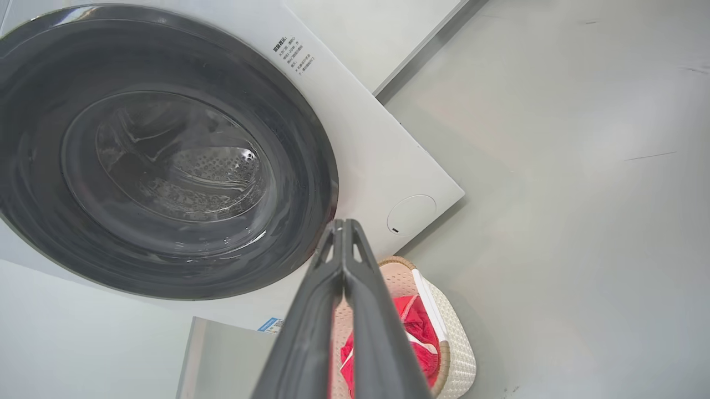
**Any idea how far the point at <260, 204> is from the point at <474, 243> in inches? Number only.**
16.7

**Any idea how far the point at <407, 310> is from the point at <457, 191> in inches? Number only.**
10.5

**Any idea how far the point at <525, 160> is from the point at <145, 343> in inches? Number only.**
56.7

